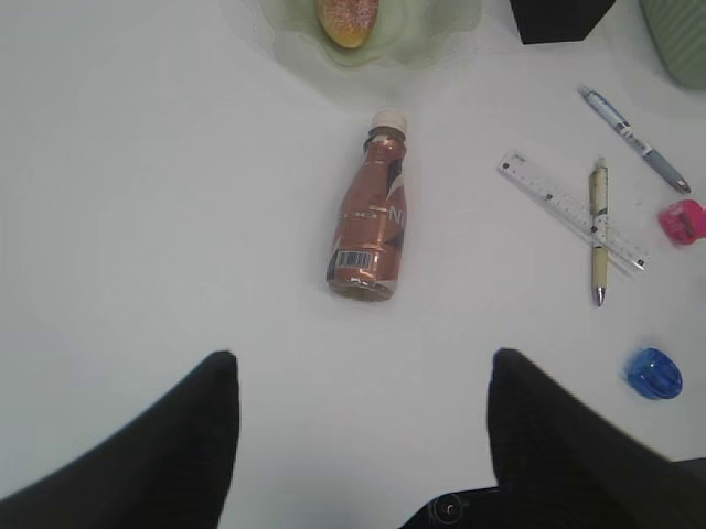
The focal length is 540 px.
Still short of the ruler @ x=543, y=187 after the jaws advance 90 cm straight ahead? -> No
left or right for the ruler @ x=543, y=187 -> The answer is right.
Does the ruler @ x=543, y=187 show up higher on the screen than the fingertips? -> Yes.
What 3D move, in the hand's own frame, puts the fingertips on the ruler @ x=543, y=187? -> It's 17.6 cm right, 6.1 cm down and 40.4 cm forward.
